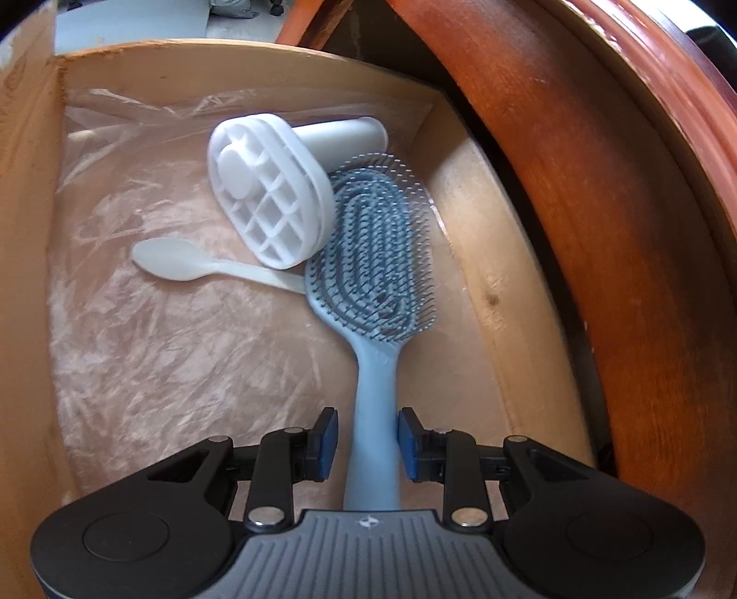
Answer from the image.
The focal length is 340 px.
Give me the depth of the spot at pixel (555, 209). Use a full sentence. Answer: Relative to the camera, the spot at pixel (555, 209) sits at a depth of 0.076 m.
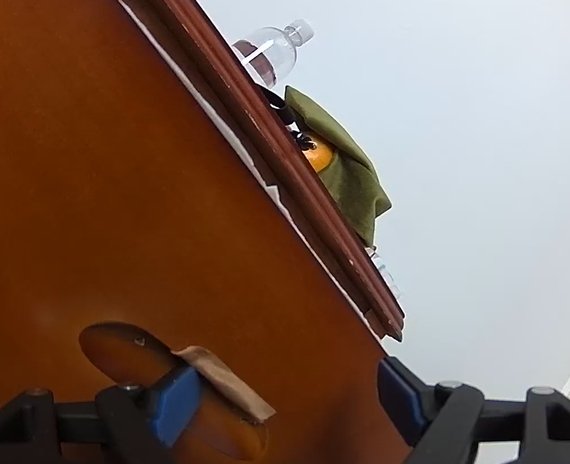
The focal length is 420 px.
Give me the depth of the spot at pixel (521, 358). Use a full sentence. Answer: Relative to the camera, the spot at pixel (521, 358) sits at a depth of 1.365 m.
